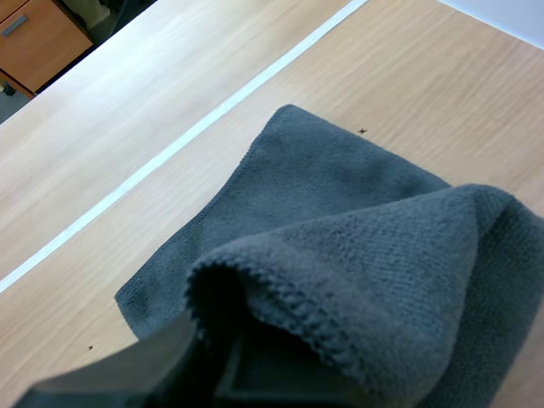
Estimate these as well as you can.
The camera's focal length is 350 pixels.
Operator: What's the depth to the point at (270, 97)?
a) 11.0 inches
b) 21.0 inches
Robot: a) 11.0 inches
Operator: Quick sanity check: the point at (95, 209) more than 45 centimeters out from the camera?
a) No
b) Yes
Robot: a) No
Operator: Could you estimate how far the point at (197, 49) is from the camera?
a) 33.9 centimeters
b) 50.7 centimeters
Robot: a) 33.9 centimeters
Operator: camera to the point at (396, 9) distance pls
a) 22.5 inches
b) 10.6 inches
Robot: b) 10.6 inches
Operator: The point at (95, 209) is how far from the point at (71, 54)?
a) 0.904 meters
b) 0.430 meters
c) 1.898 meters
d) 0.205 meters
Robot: c) 1.898 meters
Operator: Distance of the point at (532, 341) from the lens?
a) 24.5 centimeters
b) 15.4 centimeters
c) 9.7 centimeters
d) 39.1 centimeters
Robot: b) 15.4 centimeters
